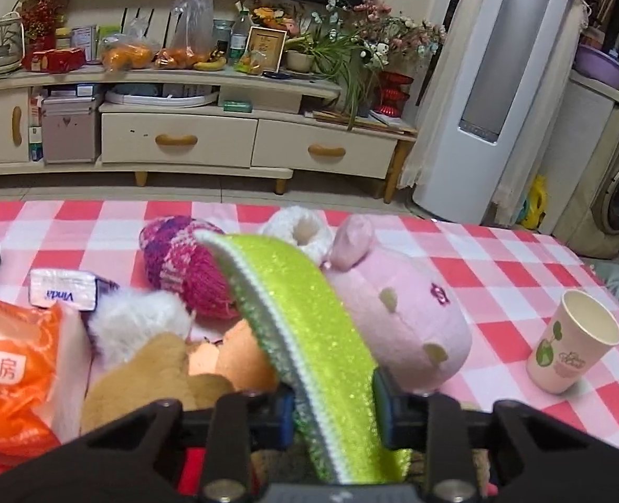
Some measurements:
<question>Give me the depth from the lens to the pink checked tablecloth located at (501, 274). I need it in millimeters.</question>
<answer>426 mm from the camera.</answer>
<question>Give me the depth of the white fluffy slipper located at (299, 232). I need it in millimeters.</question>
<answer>331 mm from the camera.</answer>
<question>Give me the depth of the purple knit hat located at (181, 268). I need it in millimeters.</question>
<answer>257 mm from the camera.</answer>
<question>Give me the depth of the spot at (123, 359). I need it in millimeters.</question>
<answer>196 mm from the camera.</answer>
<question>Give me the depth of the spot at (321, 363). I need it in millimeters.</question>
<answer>114 mm from the camera.</answer>
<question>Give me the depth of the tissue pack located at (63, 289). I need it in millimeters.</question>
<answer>200 mm from the camera.</answer>
